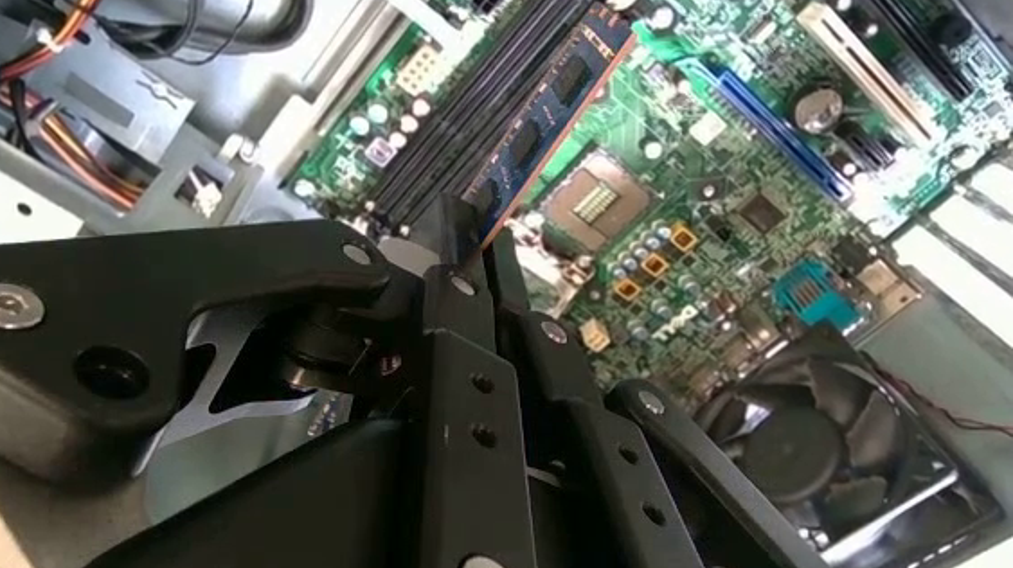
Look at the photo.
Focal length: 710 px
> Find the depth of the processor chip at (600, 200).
~33.6 centimeters
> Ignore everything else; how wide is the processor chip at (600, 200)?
~3.9 centimeters
